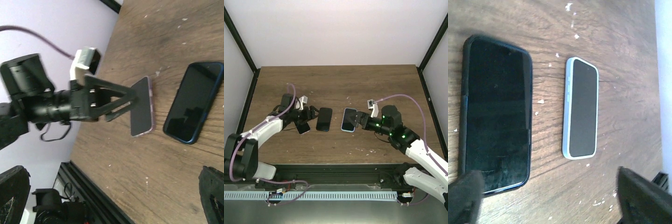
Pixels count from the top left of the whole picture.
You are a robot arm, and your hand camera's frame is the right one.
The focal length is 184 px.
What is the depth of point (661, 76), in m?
0.671
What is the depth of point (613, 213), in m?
0.376
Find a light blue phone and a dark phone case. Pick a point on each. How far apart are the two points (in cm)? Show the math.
Light blue phone: at (580, 108), depth ≈ 27.8 cm
Dark phone case: at (495, 114), depth ≈ 17.8 cm
Difference in the image plane ≈ 10.1 cm
Depth difference = 27.8 − 17.8 = 10.0 cm
Distance = √(difference in the image plane² + depth difference²) = √(10.1² + 10.0²) = 14.2 cm
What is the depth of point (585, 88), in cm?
28.6
